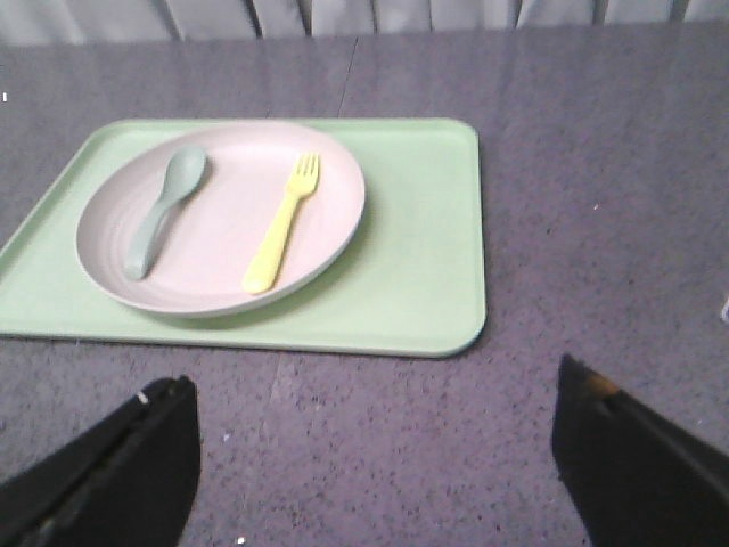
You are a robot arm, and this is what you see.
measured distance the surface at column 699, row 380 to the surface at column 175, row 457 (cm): 33.2
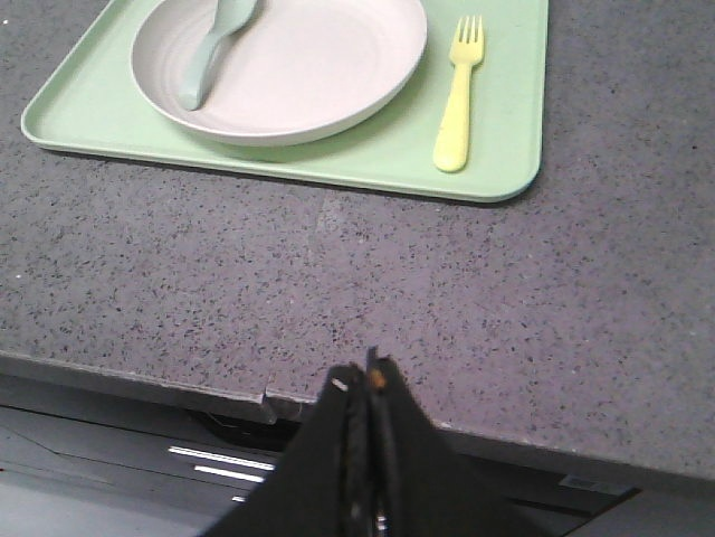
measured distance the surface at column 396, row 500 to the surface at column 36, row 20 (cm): 58.3
